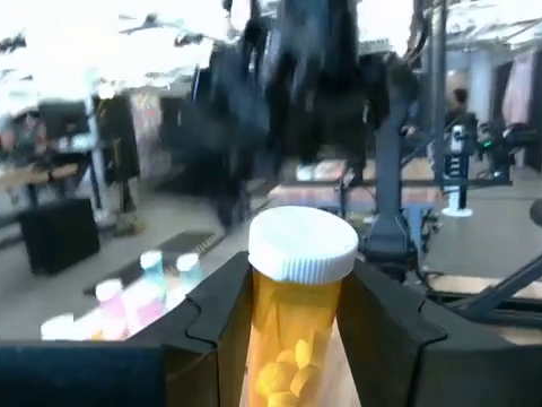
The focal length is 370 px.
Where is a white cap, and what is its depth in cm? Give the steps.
Pixel: (302, 239)
Edge pixels: (248, 240), (357, 250)
Apparent size = √((357 - 248)² + (250 - 240)²) = 109 px
Real size ≈ 2.6 cm
Depth = focal length × real size / apparent size = 370 × 2.6 / 109 = 8.8 cm
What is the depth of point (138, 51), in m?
3.917
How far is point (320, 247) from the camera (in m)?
0.087
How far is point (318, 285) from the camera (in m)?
0.086
